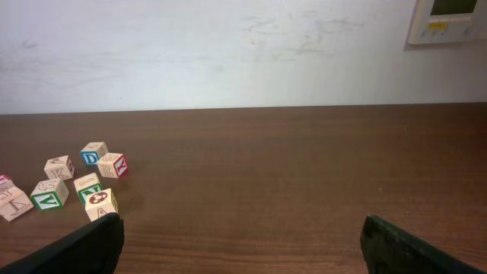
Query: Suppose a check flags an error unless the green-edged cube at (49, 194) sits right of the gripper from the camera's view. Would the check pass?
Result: no
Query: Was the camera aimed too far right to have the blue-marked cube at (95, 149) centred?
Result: yes
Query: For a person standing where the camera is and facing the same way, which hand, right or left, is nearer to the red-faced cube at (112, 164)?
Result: left
